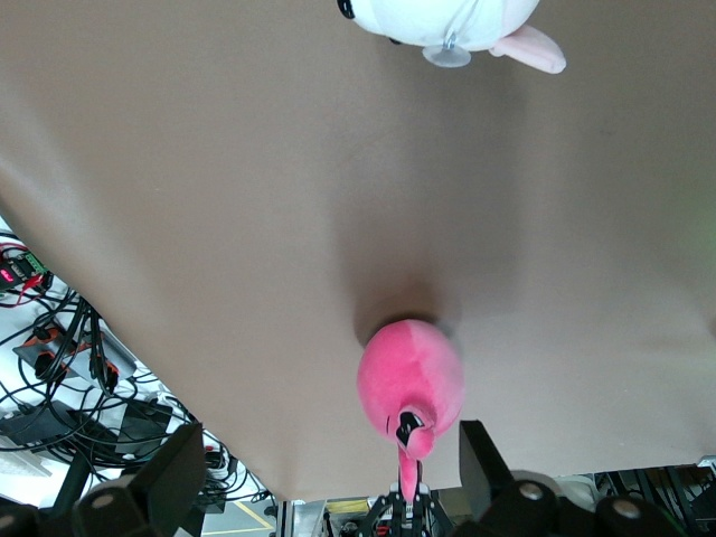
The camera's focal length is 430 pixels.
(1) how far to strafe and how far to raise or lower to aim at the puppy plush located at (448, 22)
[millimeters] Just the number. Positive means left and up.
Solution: [-56, +179]
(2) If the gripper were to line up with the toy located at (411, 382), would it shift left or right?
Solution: right
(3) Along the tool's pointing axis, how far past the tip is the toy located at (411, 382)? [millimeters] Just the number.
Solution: 347
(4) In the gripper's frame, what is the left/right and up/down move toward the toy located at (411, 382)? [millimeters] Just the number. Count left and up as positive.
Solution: [-75, -116]
